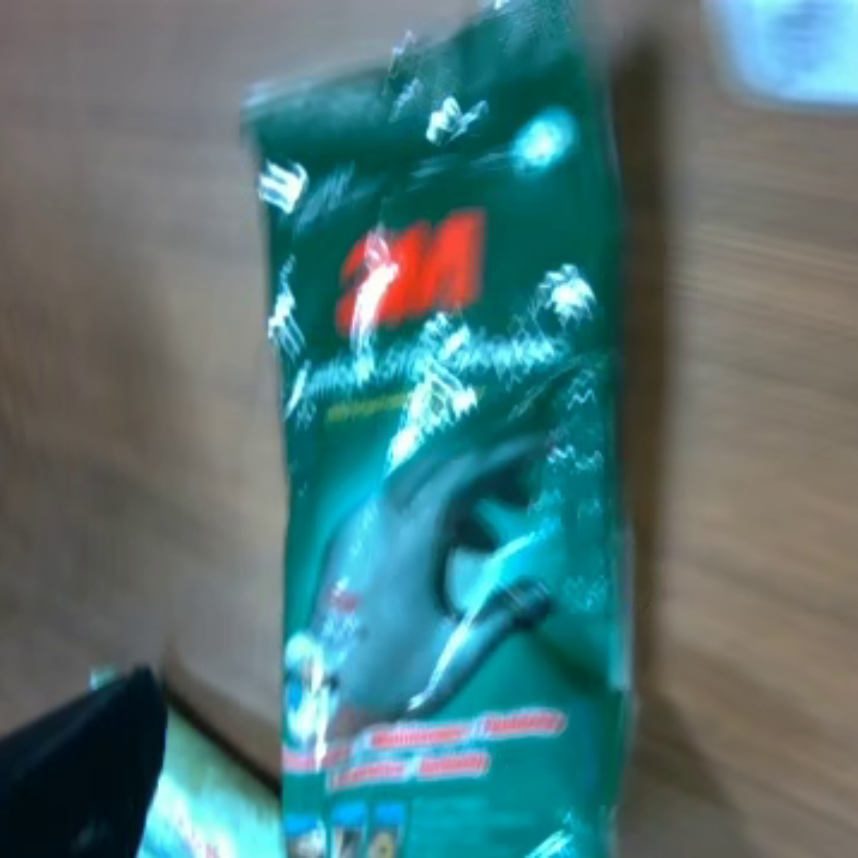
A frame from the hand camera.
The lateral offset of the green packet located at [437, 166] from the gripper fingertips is 0.033 m left.
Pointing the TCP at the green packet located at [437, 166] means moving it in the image up.
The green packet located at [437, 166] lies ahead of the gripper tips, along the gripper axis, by 0.182 m.
